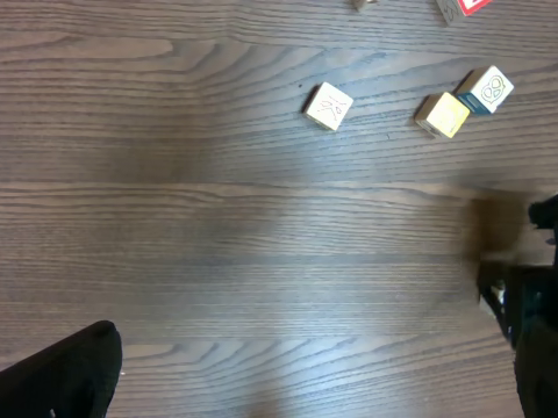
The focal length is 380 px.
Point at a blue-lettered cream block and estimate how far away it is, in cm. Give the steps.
Pixel: (486, 88)
Opposite edges: (469, 75), (499, 104)
Size in the image = √((499 − 469)² + (104 − 75)²) = 42 px
Actual size ≈ 3.8 cm
Depth = focal length × actual size / size in the image = 380 × 3.8 / 42 = 34.4 cm
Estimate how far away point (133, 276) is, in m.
0.354
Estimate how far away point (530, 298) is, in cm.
29.5
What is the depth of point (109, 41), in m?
0.311
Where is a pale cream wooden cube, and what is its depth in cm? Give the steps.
Pixel: (330, 103)
Opposite edges: (318, 123), (338, 89)
Size in the image = √((338 − 318)² + (123 − 89)²) = 39 px
Actual size ≈ 3.2 cm
Depth = focal length × actual size / size in the image = 380 × 3.2 / 39 = 31.2 cm
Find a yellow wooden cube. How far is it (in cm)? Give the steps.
Pixel: (442, 115)
Opposite edges: (426, 103), (460, 127)
Size in the image = √((460 − 426)² + (127 − 103)²) = 42 px
Actual size ≈ 3.7 cm
Depth = focal length × actual size / size in the image = 380 × 3.7 / 42 = 33.5 cm
